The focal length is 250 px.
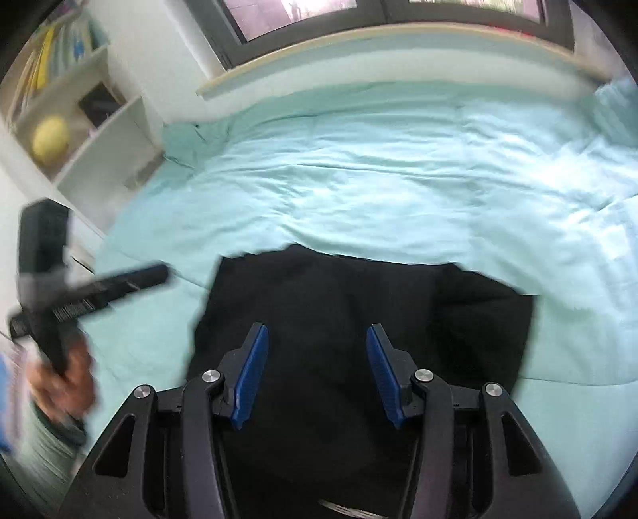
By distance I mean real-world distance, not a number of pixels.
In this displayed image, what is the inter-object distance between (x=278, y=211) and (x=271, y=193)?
0.185ft

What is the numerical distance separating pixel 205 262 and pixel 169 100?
2.723 ft

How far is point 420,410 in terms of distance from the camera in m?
0.063

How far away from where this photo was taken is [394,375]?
0.256ft

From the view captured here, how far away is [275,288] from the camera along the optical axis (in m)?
0.315

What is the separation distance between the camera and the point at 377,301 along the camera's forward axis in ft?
0.877

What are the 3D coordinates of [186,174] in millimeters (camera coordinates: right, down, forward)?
(-429, -297, 686)

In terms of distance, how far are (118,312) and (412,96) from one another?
33.70 inches

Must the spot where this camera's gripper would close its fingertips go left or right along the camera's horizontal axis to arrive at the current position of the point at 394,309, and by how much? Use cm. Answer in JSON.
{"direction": "right", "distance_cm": 8.5}

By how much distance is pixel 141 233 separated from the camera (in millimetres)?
602

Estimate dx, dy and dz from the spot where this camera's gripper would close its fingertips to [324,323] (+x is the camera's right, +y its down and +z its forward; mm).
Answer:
(8, 29, 138)

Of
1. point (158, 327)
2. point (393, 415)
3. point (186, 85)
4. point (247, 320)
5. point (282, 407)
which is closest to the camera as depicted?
point (393, 415)

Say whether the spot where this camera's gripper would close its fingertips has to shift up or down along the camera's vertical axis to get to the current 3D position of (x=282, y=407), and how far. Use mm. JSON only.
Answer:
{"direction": "down", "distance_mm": 110}

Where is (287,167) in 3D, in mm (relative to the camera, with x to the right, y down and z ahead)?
(-60, -197, 473)

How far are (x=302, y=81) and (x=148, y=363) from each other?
0.779 metres

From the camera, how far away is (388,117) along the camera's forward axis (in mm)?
439

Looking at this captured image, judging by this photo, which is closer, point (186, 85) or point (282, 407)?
point (282, 407)

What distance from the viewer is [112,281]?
0.493 ft

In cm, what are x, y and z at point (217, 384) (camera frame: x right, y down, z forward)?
(-3.4, 4.1, 7.2)

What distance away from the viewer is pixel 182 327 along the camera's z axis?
1.187 ft

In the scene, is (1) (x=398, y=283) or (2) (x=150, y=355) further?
(2) (x=150, y=355)

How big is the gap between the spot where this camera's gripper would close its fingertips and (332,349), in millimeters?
131

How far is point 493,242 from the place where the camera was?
0.884 ft

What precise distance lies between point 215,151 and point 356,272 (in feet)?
2.072

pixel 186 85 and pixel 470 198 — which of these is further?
pixel 186 85

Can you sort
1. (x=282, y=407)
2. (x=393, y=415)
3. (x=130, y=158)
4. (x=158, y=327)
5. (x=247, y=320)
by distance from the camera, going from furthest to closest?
(x=130, y=158)
(x=158, y=327)
(x=247, y=320)
(x=282, y=407)
(x=393, y=415)

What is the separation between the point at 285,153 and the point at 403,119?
26.6 centimetres
